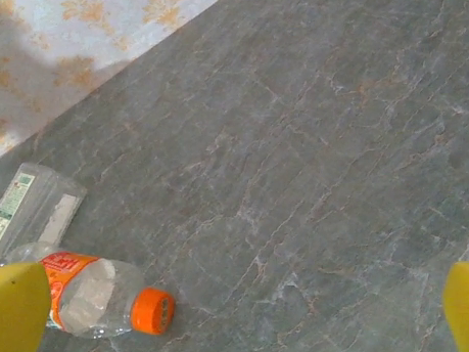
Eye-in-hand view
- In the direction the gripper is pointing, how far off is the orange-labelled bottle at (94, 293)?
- Roughly 14.7 cm.
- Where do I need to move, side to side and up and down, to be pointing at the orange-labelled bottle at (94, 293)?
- Left: 11.4 cm / down: 16.8 cm.
